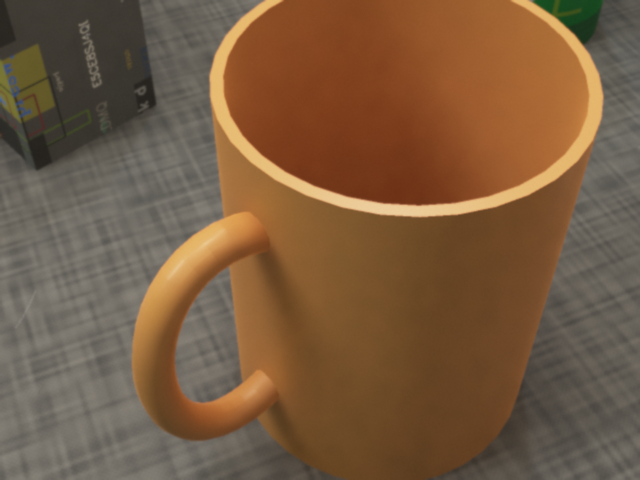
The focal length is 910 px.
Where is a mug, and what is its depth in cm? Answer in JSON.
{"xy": [368, 284], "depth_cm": 19.9}
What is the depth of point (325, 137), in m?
0.277
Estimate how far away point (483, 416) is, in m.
0.255
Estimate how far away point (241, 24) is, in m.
0.225
